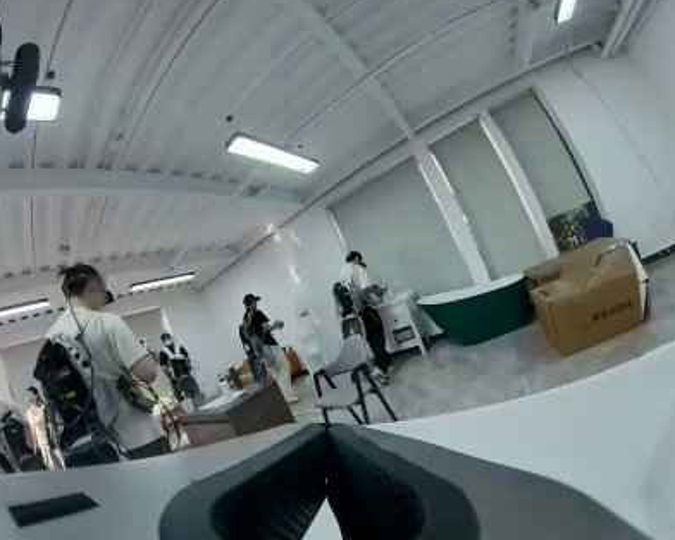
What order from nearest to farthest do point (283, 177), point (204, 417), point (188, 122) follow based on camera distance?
point (204, 417) < point (188, 122) < point (283, 177)

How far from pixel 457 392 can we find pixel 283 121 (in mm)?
3001

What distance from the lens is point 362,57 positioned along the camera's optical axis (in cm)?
203.1

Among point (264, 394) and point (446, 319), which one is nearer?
point (264, 394)

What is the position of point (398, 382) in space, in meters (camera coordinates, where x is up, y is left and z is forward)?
(-1.227, -0.680, 2.670)

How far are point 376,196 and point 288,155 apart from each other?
1827mm

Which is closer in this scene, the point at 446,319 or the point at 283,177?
the point at 446,319

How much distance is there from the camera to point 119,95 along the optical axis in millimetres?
1322

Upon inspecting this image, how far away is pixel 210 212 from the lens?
11.422 ft

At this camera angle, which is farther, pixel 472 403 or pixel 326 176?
pixel 326 176

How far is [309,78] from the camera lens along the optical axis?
2064mm

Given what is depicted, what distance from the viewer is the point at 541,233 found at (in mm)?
2844

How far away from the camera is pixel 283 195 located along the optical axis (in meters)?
3.86

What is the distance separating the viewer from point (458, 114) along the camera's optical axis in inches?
124.28

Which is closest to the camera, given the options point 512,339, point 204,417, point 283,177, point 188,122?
point 204,417

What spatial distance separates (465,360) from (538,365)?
825 mm

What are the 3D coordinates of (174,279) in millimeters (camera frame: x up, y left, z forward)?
(-119, 2883, 4197)

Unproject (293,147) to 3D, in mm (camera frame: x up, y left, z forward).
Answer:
(1442, 501, 2930)

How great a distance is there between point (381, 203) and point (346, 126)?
132.1 cm

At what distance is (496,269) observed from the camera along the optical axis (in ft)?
10.57

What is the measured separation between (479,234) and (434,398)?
7.531ft

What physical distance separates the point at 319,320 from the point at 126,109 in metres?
3.88

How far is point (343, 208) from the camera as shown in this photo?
4.30 metres
